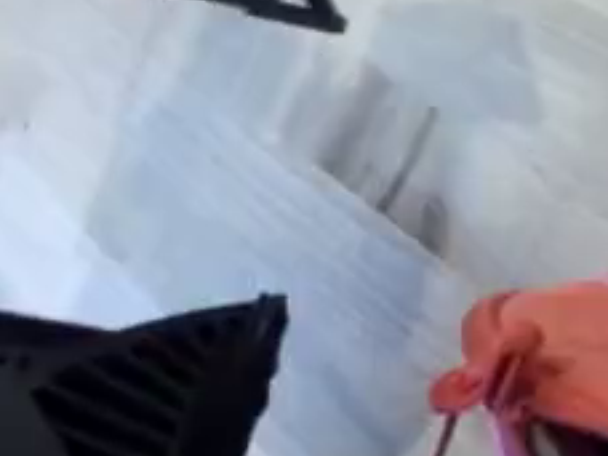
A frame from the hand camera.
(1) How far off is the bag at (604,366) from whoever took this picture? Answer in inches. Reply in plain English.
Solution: About 9.4 inches from the camera.
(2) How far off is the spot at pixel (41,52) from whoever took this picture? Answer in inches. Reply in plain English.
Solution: About 20.9 inches from the camera.
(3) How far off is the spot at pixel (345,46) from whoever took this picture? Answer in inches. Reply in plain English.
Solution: About 16.0 inches from the camera.
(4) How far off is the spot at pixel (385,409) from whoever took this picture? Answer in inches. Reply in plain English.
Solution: About 14.1 inches from the camera.
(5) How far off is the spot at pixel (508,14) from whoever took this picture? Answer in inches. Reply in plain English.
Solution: About 14.2 inches from the camera.
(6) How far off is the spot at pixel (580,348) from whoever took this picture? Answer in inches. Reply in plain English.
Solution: About 9.9 inches from the camera.
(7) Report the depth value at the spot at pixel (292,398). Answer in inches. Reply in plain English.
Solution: I'd estimate 15.2 inches.
